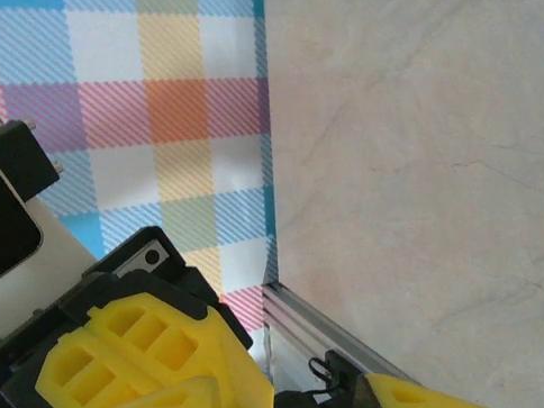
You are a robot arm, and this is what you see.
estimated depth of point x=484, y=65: 12.9 in
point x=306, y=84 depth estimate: 21.8 in
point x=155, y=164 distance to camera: 26.1 in
